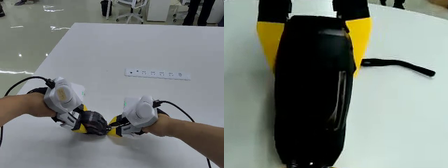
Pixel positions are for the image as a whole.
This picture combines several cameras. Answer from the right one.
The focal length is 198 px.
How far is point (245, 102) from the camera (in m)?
0.176
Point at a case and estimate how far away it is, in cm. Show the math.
Position in the image: (311, 84)
Opposite edges: (275, 100), (350, 100)
Size in the image = 350 - 275 = 75 px
Actual size ≈ 4.0 cm
Depth = focal length · actual size / size in the image = 198 · 4.0 / 75 = 10.6 cm
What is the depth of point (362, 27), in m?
0.139
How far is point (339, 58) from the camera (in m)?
0.101
